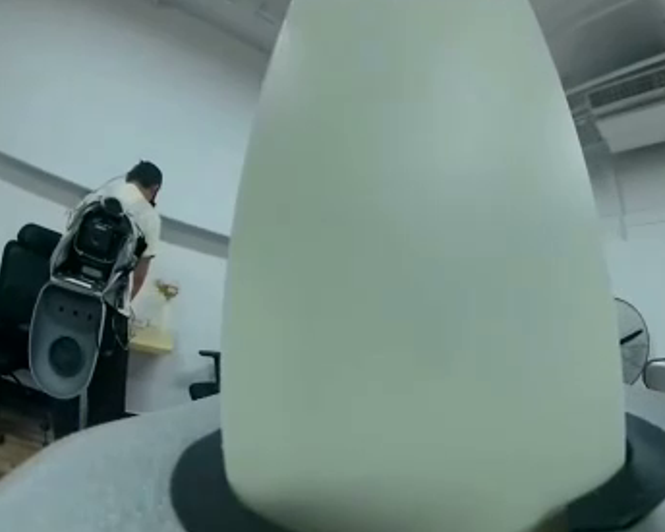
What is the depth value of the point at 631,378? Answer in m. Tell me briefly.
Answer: That's 1.42 m.
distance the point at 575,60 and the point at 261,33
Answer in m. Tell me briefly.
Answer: Just about 2.72 m.
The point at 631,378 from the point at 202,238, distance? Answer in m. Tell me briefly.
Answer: The distance is about 3.38 m.
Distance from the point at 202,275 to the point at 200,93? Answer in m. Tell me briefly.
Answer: Close to 1.33 m.
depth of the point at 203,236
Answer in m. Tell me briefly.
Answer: Approximately 2.16 m.
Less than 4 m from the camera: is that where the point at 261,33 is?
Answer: Yes
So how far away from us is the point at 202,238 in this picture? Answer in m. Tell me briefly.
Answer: It's 2.15 m away.
